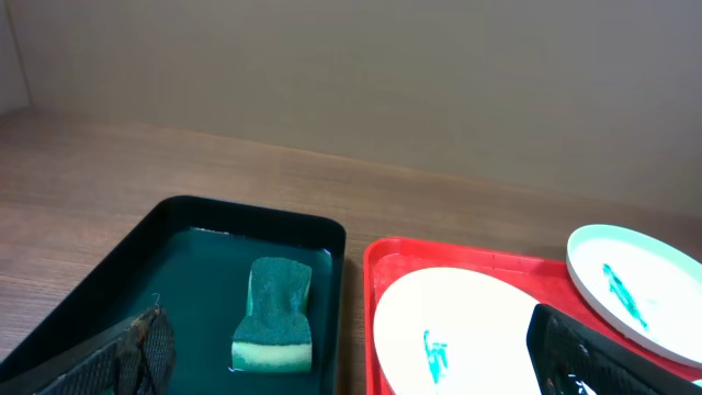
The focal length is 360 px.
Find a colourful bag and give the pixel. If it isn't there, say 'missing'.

missing

Find a cream plate. Give the pixel, then the depth in cm. If it isn't there, say 'missing'.

<461, 324>, 32 cm

Tell me the distance from the viewpoint to the cyan plate located at <636, 291>. If it isn't there, say 'missing'.

39 cm.

